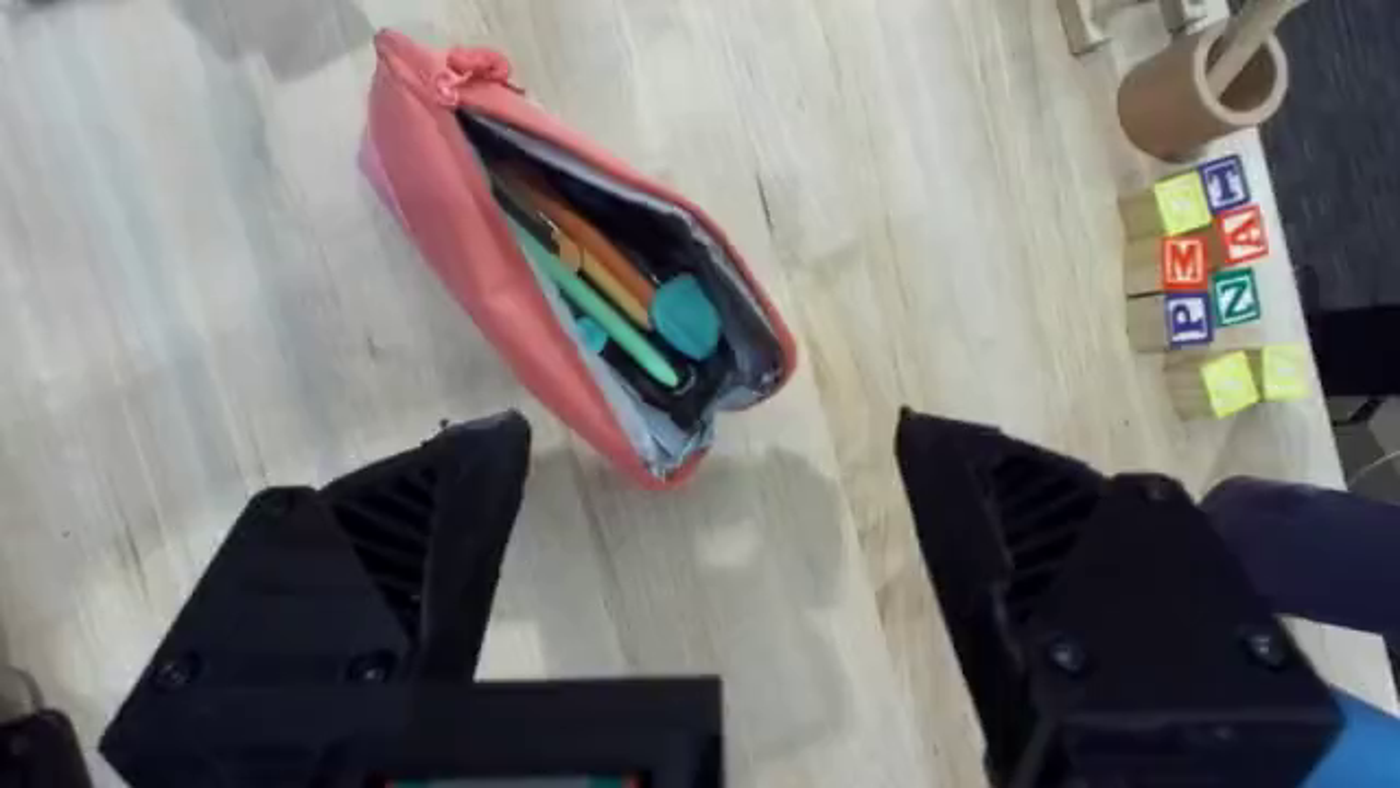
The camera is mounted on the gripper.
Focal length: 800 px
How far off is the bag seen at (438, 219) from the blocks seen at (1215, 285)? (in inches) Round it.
16 inches
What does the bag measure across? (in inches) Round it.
4 inches
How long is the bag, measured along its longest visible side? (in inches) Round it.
8 inches
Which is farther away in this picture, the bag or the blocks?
The blocks
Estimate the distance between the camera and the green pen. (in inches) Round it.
15 inches
